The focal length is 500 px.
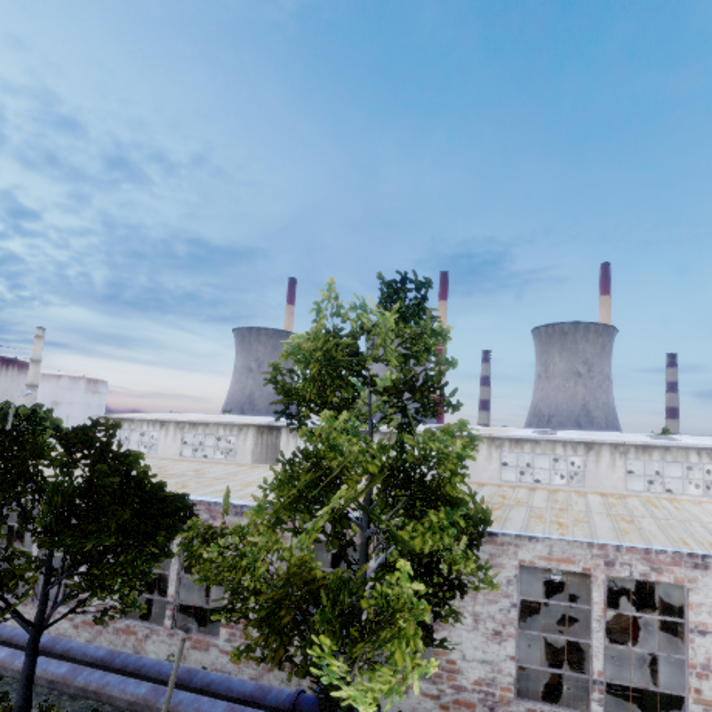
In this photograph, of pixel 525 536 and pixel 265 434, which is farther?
pixel 265 434

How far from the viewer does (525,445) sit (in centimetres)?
3262

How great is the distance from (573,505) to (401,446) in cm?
895

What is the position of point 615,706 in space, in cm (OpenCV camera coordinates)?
(638, 868, 1104)

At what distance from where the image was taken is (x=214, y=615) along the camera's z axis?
802 cm

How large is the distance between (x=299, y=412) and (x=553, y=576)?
24799 millimetres

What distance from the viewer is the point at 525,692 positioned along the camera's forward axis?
1330cm

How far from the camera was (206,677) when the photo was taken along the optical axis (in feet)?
38.6

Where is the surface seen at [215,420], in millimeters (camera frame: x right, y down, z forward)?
(-11524, 5752, 42967)

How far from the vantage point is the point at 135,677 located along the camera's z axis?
12.3 meters

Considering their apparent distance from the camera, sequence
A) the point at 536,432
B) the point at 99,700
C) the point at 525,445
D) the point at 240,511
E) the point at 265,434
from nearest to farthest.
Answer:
the point at 99,700 → the point at 240,511 → the point at 525,445 → the point at 536,432 → the point at 265,434

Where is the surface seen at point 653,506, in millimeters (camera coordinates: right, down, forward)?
(9161, 4704, 14028)

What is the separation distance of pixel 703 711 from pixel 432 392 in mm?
9242

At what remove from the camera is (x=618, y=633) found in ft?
58.8

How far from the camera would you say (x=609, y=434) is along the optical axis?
35.5 meters

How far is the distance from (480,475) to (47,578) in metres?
27.3

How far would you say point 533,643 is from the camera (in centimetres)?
1689

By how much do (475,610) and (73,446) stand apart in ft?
254

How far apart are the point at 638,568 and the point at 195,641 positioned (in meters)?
12.3

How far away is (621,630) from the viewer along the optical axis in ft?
59.8

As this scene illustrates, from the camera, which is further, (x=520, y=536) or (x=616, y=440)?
(x=616, y=440)

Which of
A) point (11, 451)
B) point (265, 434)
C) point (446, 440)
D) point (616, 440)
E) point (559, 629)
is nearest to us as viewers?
point (446, 440)

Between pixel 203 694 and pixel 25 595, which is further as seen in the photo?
pixel 203 694
